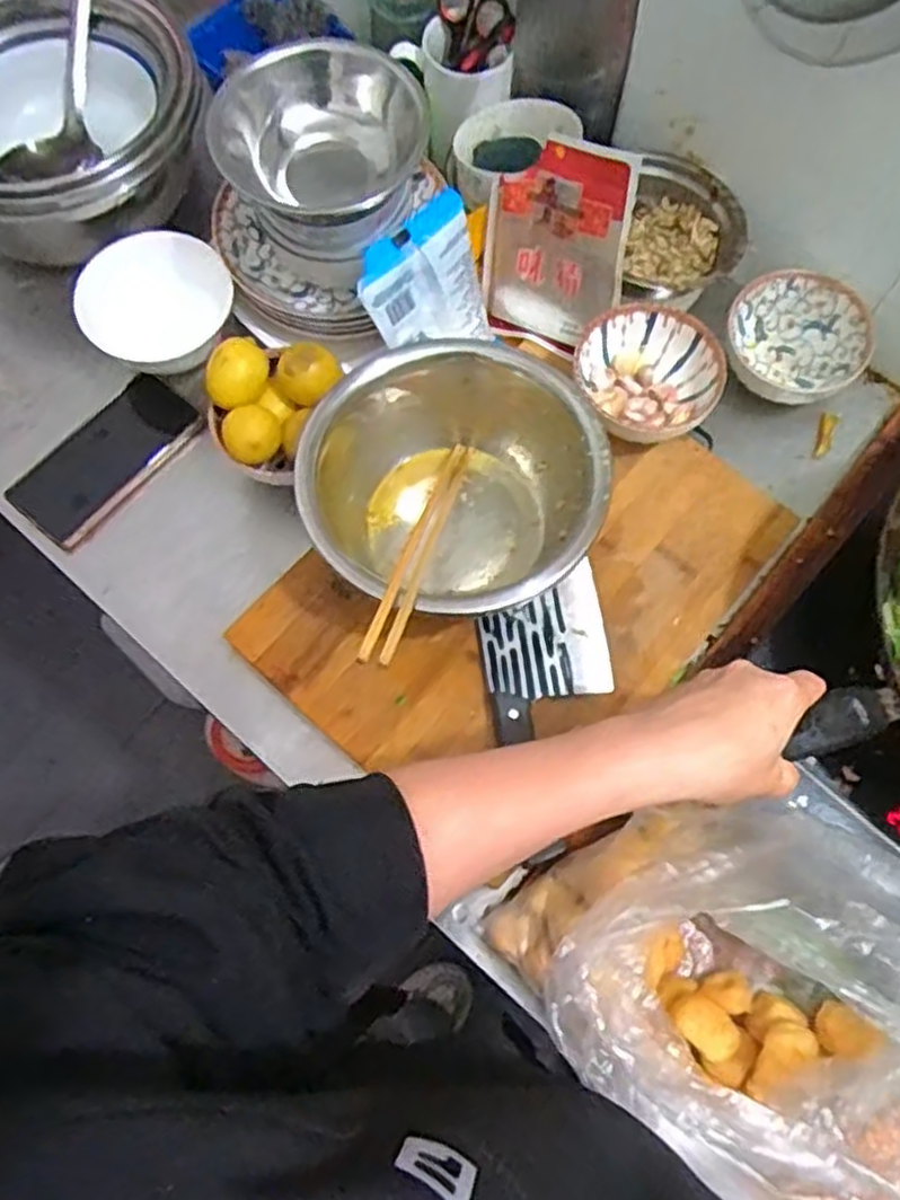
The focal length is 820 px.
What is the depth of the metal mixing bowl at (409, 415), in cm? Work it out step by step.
Endpoints: (294, 476), (612, 476)
Real size ~ 23.4 cm
Apparent size = 612 - 294 = 318 px
Depth = focal length * real size / apparent size = 820 * 23.4 / 318 = 60.3 cm
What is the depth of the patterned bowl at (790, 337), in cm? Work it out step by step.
Endpoints: (725, 337), (873, 337)
Real size ~ 12.7 cm
Apparent size = 873 - 725 = 148 px
Depth = focal length * real size / apparent size = 820 * 12.7 / 148 = 70.4 cm
